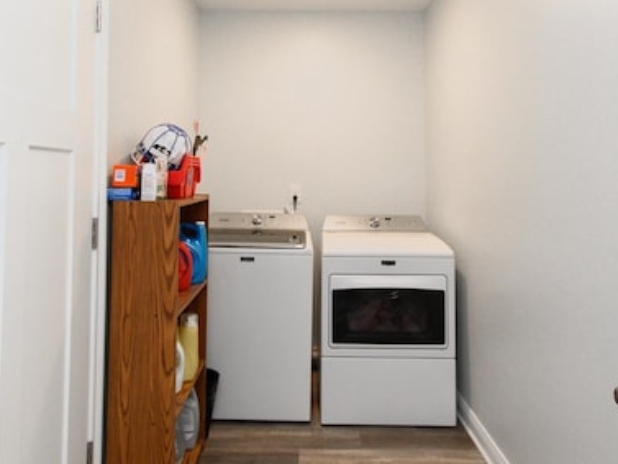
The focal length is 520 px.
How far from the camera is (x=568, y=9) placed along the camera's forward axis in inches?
64.3

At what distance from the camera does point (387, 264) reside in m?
2.67

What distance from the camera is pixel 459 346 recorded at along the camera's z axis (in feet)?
9.11

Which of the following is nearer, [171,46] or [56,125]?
[56,125]

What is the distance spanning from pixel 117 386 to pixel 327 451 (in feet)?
3.60

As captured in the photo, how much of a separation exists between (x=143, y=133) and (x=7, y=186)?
1102mm

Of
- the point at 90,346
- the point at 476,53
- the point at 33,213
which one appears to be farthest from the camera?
the point at 476,53

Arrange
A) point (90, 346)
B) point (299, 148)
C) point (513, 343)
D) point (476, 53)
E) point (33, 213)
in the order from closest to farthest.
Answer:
point (33, 213) → point (90, 346) → point (513, 343) → point (476, 53) → point (299, 148)

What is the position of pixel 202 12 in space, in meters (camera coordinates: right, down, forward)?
(-0.71, -1.47, 3.52)

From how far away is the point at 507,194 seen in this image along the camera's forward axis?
2.15m

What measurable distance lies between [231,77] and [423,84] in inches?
50.8

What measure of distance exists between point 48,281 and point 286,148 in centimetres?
234

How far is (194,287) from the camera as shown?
2.23m

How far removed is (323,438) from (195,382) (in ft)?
2.24

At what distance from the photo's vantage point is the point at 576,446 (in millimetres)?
1574

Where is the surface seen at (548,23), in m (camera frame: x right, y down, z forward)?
(0.80, -0.69, 1.76)

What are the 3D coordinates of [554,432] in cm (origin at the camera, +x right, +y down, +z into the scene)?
(81, 66, 172)

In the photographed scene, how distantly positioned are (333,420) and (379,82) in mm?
2190

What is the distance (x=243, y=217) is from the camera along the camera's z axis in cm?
313

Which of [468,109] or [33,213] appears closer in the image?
[33,213]

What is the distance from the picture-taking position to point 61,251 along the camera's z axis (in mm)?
1483

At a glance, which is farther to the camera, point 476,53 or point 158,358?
point 476,53

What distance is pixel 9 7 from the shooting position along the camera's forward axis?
1.20m
